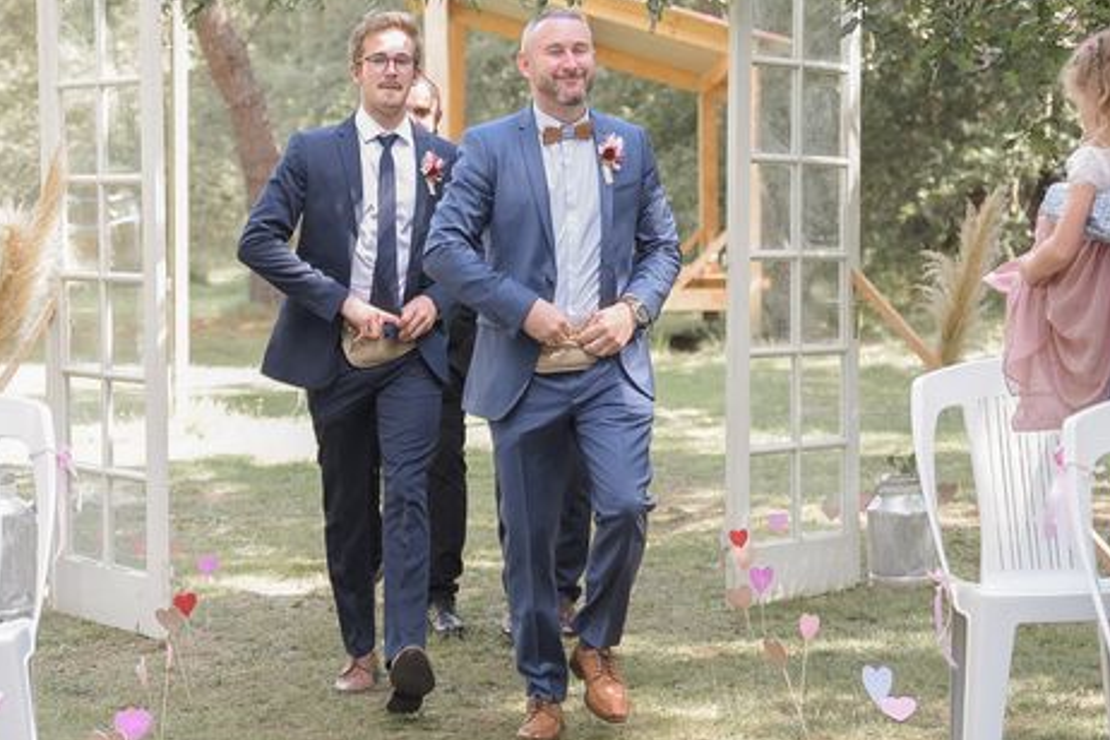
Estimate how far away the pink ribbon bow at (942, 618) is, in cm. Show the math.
Opposite edges: (938, 569), (945, 664)
Physical size ≈ 21.6 cm
Size in the image = √((945 - 938)² + (664 - 569)²) = 95 px
Focal length ≈ 2190 px
Depth = focal length · physical size / size in the image = 2190 · 21.6 / 95 = 497.9 cm
